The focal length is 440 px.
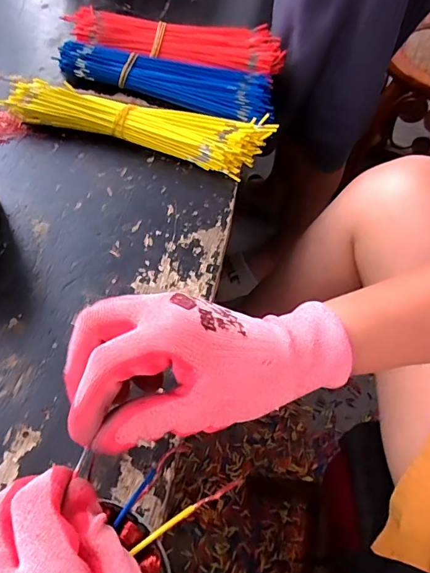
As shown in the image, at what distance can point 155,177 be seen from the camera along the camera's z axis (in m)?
0.423

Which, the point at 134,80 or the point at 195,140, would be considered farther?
the point at 134,80

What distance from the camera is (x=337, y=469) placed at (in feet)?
1.669

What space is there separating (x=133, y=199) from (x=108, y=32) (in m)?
0.245

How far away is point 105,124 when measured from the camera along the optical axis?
0.427 meters

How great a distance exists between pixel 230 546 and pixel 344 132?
676mm

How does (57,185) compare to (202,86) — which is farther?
(202,86)

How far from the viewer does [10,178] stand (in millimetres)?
403

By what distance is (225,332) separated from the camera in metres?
0.223

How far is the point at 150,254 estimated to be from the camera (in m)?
0.372

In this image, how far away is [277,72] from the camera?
0.529m

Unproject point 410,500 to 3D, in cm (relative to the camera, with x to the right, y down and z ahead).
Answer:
(17.3, 19.2, 42.0)

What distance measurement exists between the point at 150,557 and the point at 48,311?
190 millimetres

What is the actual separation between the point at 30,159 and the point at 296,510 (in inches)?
28.03

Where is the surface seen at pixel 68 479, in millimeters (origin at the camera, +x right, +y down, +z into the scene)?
(-73, 96, 213)

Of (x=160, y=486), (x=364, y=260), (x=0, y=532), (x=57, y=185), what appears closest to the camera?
(x=0, y=532)

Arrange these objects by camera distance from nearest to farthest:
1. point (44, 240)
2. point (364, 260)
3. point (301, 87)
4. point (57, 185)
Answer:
point (44, 240) < point (57, 185) < point (364, 260) < point (301, 87)

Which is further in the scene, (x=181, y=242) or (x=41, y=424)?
(x=181, y=242)

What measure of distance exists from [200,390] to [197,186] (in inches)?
9.86

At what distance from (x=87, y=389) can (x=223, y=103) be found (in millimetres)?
371

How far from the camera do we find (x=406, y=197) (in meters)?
0.444

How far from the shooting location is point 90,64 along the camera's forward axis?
0.472m

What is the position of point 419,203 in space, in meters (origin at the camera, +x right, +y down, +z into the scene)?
(0.192, -0.080, 0.439)
